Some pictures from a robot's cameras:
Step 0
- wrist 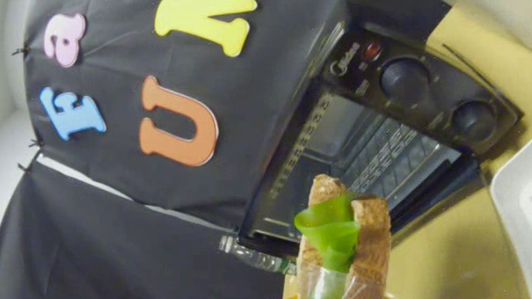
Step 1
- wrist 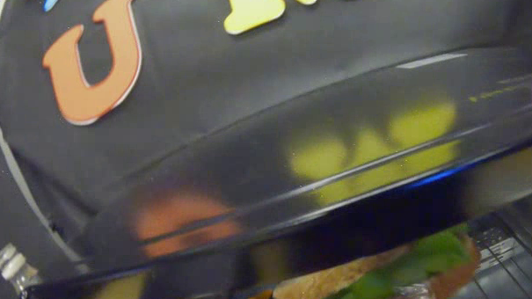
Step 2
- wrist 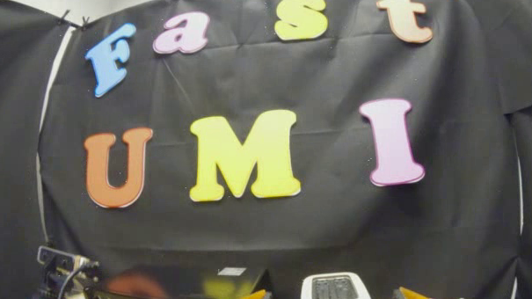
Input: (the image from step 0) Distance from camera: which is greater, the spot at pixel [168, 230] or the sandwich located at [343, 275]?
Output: spot at pixel [168, 230]
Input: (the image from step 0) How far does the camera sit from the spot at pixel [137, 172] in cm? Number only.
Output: 113.1
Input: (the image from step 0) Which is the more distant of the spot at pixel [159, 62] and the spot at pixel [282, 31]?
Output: spot at pixel [159, 62]
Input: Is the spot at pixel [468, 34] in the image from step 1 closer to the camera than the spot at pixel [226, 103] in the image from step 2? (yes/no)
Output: Yes.
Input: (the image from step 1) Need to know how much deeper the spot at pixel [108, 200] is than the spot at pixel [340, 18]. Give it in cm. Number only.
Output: 17.0
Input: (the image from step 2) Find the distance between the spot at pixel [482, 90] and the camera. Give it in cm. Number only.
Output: 73.9
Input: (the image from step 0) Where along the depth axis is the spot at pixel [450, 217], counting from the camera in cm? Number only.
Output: 23.6
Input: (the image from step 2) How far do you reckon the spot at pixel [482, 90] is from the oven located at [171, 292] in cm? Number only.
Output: 108.7
